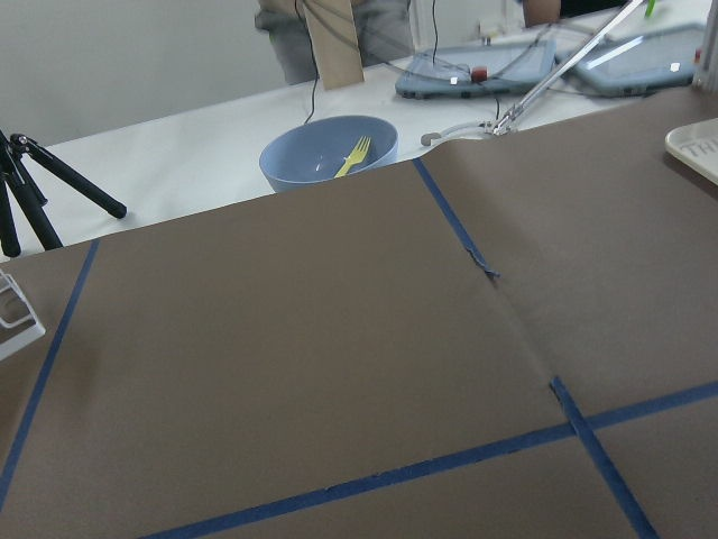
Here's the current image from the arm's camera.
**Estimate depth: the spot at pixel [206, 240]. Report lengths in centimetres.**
57.8 cm

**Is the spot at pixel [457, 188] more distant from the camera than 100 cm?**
nope

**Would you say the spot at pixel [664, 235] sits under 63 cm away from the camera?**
yep

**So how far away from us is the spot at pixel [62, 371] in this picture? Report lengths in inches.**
18.1 in

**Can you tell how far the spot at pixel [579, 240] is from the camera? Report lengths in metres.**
0.468 m

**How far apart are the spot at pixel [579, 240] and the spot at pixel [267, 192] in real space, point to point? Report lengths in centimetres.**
52.7 cm

